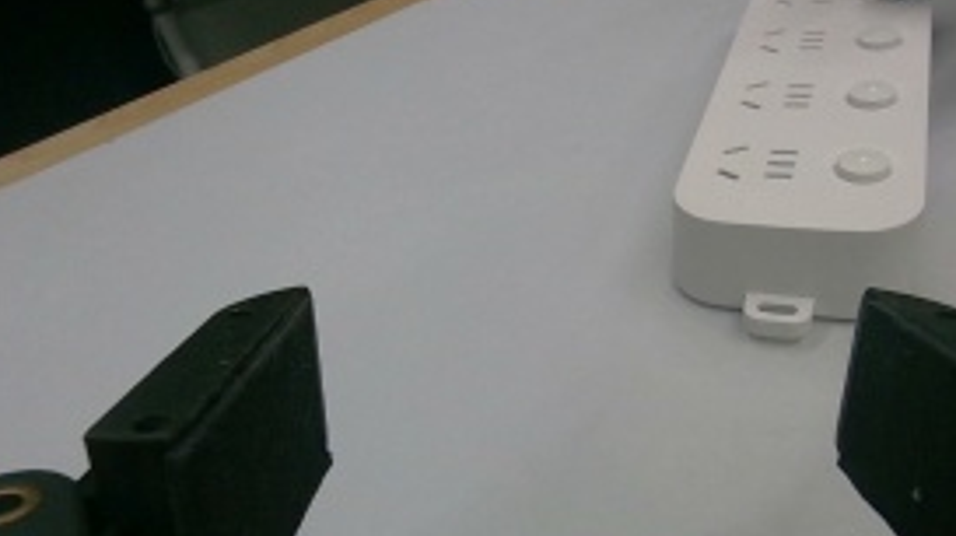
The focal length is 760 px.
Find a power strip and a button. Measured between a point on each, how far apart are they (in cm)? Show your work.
Power strip: at (800, 194), depth ≈ 21.7 cm
Button: at (859, 166), depth ≈ 21.9 cm
Gap in the image plane ≈ 2.0 cm
Depth gap = 21.9 - 21.7 = 0.2 cm
Total distance = sqrt(gap in the image plane^2 + depth gap^2) = sqrt(2.0^2 + 0.2^2) = 2.0 cm
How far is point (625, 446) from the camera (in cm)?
20.6
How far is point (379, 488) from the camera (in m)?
0.210
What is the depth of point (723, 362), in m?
0.220
